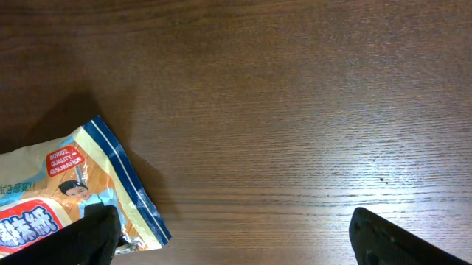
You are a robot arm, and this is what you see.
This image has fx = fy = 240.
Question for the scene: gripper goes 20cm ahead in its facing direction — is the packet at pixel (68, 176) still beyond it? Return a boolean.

false

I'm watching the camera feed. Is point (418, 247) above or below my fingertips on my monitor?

below

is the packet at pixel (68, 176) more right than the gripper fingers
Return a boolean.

false

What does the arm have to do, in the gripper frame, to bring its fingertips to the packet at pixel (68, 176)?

left by 12.9cm, down by 3.7cm and forward by 8.0cm

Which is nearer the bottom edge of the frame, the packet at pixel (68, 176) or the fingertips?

the fingertips

